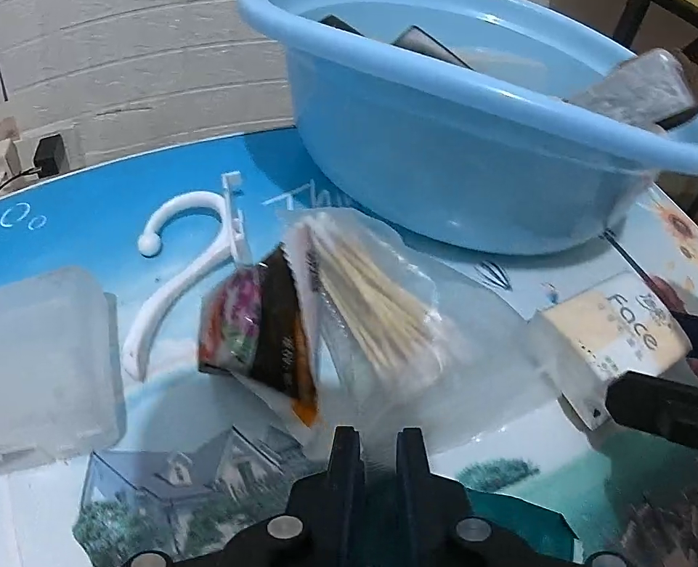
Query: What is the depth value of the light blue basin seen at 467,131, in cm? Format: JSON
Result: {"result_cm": 14}
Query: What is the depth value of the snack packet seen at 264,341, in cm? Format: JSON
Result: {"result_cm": 13}
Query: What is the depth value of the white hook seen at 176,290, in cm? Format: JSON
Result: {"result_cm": 17}
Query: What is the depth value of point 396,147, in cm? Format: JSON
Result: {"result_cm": 16}
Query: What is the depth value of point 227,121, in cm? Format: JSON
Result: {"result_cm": 70}
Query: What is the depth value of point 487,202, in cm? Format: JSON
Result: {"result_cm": 17}
